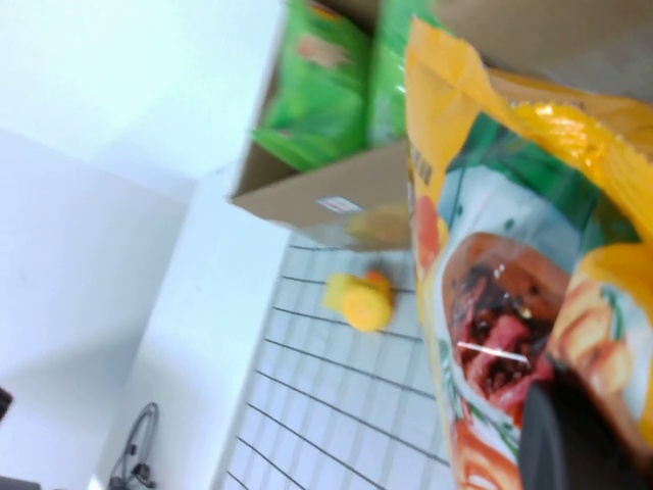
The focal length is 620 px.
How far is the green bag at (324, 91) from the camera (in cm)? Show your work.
Actual size ~ 7.8 cm
Edges: (279, 79), (365, 103)
Size in pixels = sqrt((365 - 279)**2 + (103 - 79)**2) = 89 px
Depth = focal length * actual size / size in pixels = 620 * 7.8 / 89 = 54.3 cm
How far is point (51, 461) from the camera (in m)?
1.309
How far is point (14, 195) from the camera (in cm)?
122.5
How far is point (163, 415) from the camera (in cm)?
98.1
